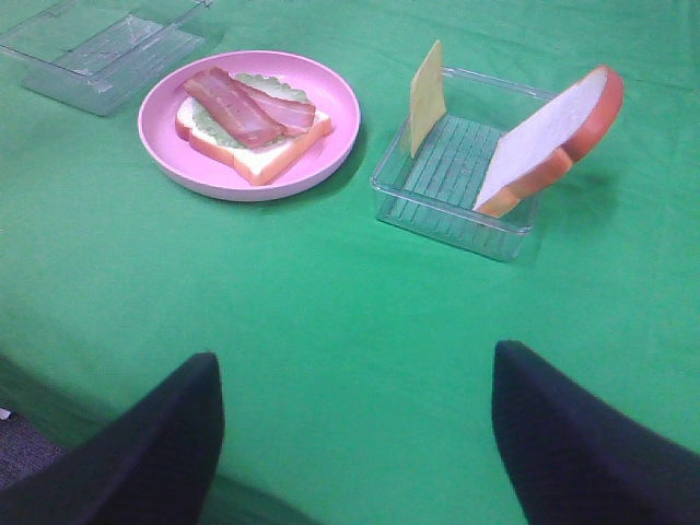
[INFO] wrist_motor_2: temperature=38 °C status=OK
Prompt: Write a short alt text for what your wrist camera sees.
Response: A toy sandwich being built on a pink plate, beside a clear basket of more toy food on a green cloth.

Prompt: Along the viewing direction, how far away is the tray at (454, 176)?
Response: 0.51m

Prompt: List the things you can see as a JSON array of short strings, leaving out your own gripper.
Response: ["pink plate", "toy bread slice with lettuce and bacon", "clear basket", "toy bread in the basket", "thin yellow slice", "clear tray", "green cloth"]

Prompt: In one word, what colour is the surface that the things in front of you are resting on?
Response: Green

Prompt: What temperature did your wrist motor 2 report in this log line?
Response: 38 °C

